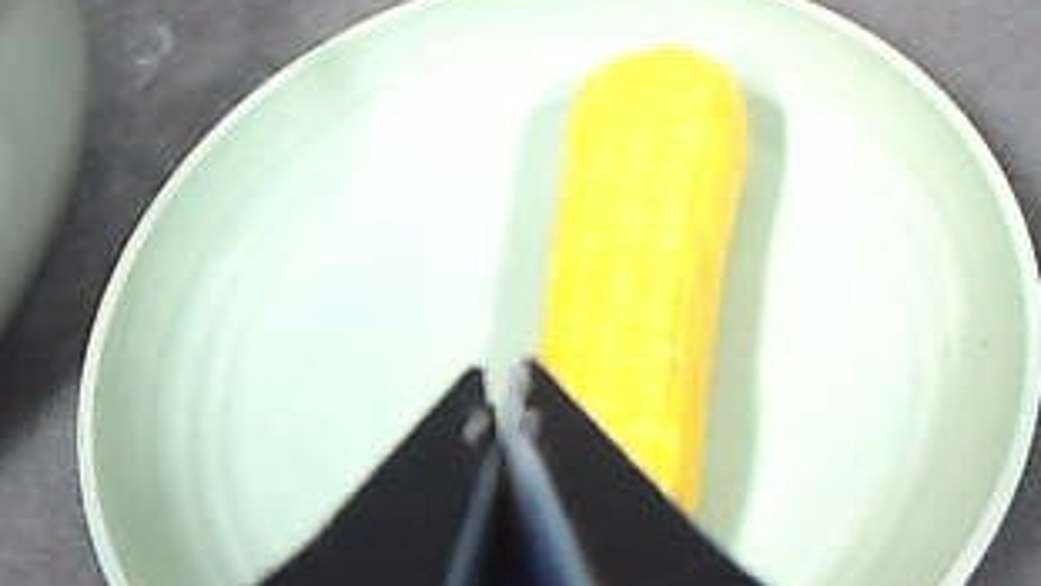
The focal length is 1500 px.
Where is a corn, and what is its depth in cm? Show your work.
Pixel: (641, 262)
Edge pixels: (545, 258), (724, 284)
Apparent span = √((724 − 545)² + (284 − 258)²) = 181 px
Real span ≈ 3.8 cm
Distance from the camera = focal length × real span / apparent span = 1500 × 3.8 / 181 = 31.5 cm
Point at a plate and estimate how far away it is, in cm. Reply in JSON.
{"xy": [279, 316], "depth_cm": 35.2}
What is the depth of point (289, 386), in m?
0.340
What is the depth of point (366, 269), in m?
0.356
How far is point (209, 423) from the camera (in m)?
0.335
